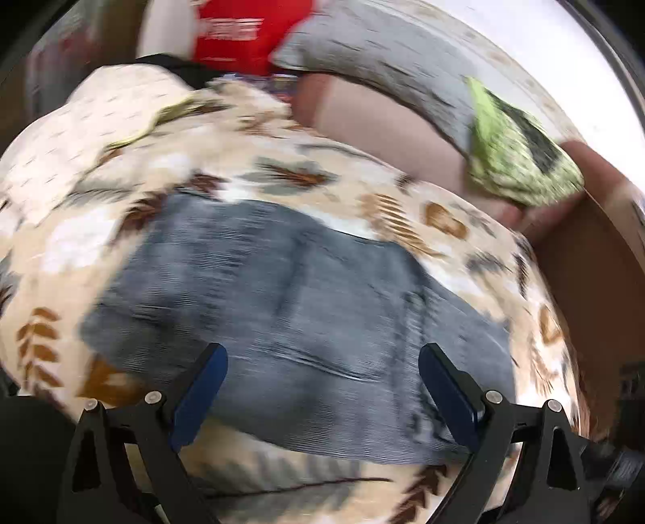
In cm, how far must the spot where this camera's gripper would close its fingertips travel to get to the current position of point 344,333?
7.5

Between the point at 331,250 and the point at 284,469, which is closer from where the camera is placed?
the point at 284,469

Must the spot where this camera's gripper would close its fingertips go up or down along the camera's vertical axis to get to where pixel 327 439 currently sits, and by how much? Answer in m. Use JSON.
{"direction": "down", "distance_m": 0.078}

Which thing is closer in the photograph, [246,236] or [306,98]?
[246,236]

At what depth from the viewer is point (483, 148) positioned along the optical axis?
49.2cm

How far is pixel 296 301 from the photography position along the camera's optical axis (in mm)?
187

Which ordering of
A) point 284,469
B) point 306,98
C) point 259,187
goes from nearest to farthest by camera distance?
point 284,469
point 259,187
point 306,98

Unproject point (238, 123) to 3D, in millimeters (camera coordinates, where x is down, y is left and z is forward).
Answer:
(-297, 161, 394)

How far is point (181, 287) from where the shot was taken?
160 mm

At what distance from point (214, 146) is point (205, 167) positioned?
4.8cm

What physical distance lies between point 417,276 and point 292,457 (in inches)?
9.35

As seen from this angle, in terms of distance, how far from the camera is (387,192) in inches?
17.56

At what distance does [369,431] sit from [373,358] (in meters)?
0.07

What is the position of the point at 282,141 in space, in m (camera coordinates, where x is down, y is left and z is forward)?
(-0.273, 0.077, 0.444)

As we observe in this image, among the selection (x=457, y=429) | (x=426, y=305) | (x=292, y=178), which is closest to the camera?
(x=457, y=429)

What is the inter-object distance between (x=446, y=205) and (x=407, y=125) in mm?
243

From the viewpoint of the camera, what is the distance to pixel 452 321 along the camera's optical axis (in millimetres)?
272

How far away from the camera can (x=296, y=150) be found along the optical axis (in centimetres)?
43.0

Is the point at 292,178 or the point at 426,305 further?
the point at 292,178

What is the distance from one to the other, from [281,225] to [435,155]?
580 millimetres

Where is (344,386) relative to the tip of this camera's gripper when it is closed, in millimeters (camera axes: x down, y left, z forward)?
(49, -18, 43)

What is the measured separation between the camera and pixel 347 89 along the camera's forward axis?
51.8 cm

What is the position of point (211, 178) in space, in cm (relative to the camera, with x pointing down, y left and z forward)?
(-13.2, 14.8, 29.3)

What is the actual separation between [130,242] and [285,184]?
229mm

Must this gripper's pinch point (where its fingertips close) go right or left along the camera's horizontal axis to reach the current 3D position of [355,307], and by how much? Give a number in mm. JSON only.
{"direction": "right", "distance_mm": 32}

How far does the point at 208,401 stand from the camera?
7.9 cm

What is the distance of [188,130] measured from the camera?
0.27 meters
